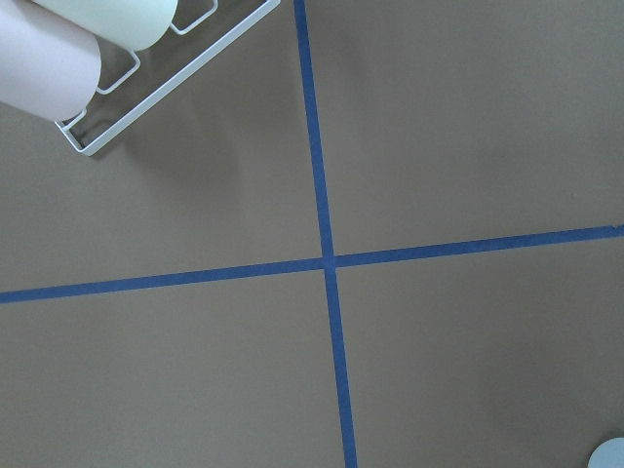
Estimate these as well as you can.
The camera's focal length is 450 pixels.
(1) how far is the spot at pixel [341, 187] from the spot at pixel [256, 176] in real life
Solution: Somewhere around 7.5 cm.
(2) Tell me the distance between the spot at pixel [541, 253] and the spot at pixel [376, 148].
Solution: About 16.0 cm apart.
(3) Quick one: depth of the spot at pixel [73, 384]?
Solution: 39.8 cm from the camera.
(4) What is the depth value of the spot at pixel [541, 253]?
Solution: I'd estimate 37.1 cm.
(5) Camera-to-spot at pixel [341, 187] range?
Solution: The camera is 38.9 cm from the spot at pixel [341, 187].
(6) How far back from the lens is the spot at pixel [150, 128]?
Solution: Approximately 40.7 cm.
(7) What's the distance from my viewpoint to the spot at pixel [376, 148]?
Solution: The depth is 38.9 cm.
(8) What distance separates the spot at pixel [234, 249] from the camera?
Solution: Its depth is about 39.3 cm.
